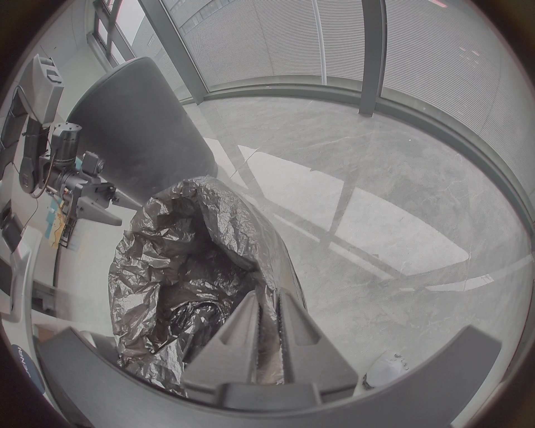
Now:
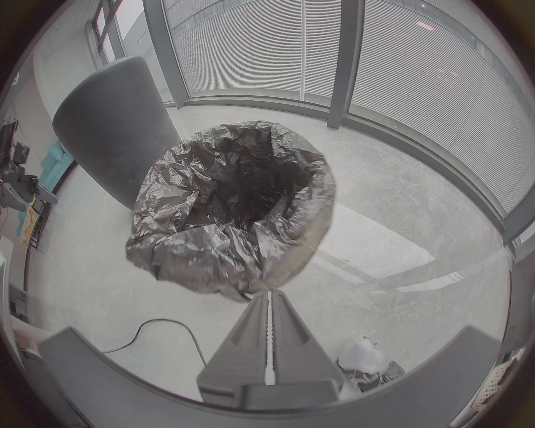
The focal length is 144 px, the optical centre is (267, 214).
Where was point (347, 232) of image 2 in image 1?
[388, 239]
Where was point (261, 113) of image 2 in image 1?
[286, 102]
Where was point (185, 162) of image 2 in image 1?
moved
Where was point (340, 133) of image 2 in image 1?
[374, 120]
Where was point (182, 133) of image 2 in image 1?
[204, 130]
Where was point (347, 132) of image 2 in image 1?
[382, 119]
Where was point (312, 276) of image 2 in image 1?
[349, 289]
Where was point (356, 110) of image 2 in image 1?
[389, 94]
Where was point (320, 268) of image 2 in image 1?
[358, 280]
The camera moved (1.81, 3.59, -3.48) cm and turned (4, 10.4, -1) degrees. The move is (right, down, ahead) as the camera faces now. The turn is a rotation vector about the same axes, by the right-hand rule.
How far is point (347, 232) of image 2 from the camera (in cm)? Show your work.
Match in image 1: (388, 239)
Lens distortion: too large to triangulate
Estimated depth ≈ 34.6 cm
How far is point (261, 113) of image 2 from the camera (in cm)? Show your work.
Match in image 1: (286, 102)
Lens distortion: too large to triangulate
Estimated depth ≈ 78.2 cm
